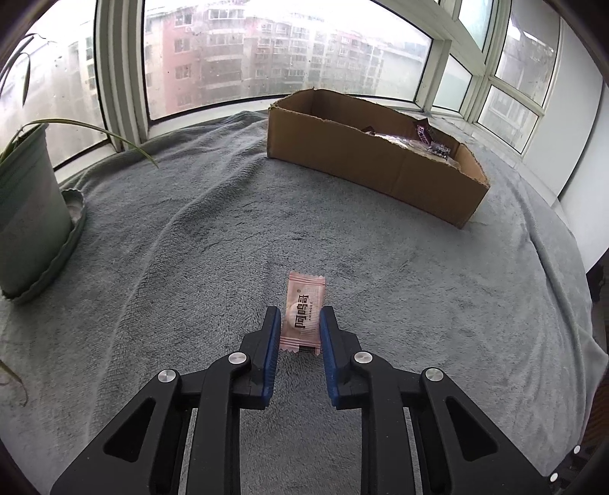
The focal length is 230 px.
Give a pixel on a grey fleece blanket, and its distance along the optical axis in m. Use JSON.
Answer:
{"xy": [213, 244], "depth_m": 0.164}

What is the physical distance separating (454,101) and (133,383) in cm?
147.4

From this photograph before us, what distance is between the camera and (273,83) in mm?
347

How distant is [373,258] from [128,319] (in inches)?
7.10

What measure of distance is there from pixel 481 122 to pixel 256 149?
151.7 centimetres

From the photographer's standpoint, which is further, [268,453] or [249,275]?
[249,275]

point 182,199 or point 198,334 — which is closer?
point 198,334

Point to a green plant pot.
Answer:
(27, 206)

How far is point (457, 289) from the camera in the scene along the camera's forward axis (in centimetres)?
16.6

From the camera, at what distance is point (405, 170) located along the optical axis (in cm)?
20.1

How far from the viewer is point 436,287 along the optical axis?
165 millimetres

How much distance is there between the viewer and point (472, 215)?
0.809 feet

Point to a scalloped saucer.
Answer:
[72,232]

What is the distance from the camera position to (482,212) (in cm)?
25.9

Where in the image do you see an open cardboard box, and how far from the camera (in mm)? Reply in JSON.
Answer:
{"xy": [365, 168], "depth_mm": 217}

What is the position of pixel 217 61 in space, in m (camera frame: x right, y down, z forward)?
(-0.129, -0.300, 0.258)

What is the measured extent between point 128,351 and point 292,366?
0.100 m

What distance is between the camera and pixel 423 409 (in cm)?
5.2

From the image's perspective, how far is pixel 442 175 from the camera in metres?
0.186

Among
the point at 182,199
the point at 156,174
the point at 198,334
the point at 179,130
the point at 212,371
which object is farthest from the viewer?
the point at 179,130

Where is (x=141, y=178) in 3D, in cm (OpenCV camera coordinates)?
(-17.8, -8.5, 20.9)
